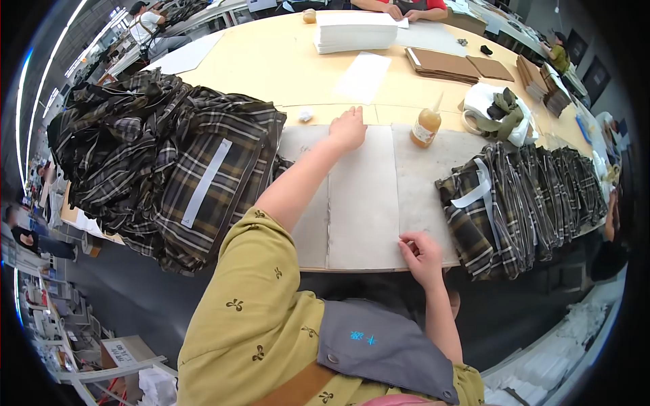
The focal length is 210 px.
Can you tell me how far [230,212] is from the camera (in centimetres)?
40.9

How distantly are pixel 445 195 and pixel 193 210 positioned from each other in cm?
54.0

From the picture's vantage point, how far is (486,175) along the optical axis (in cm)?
38.0

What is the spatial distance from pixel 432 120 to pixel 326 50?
19.53 inches

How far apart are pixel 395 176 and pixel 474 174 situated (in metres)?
0.21

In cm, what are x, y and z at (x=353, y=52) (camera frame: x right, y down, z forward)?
(13.5, -55.6, 64.6)

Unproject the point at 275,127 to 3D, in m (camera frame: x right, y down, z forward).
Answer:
(-0.104, -0.174, 0.486)

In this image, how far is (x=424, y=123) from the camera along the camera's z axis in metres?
0.43

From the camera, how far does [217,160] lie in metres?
0.42

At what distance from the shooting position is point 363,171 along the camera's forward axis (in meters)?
0.48

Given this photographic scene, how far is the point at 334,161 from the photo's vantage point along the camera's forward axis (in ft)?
1.28

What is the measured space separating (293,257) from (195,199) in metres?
0.23

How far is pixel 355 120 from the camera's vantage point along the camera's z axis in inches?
17.07

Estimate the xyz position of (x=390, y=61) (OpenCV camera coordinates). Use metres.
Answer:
(0.269, -0.503, 0.612)

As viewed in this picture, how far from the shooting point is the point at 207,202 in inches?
15.02

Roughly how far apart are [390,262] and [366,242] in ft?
0.22

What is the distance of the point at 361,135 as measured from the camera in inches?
16.82

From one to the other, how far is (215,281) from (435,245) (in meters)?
0.39
